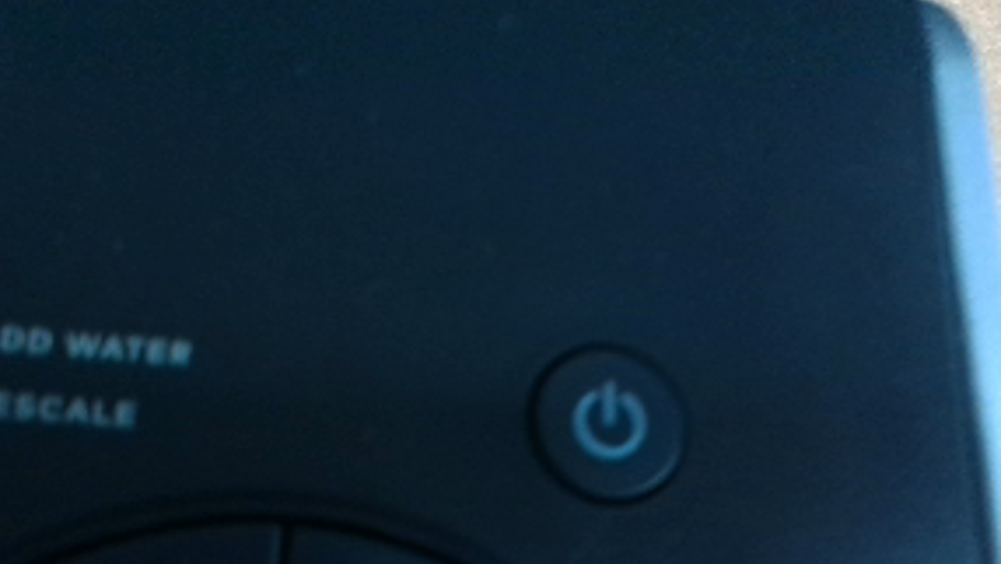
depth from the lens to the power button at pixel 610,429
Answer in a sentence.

The camera sees the power button at pixel 610,429 at a depth of 8.1 cm.

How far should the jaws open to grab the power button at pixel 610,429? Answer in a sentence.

The power button at pixel 610,429 has a width of 1.2 cm.

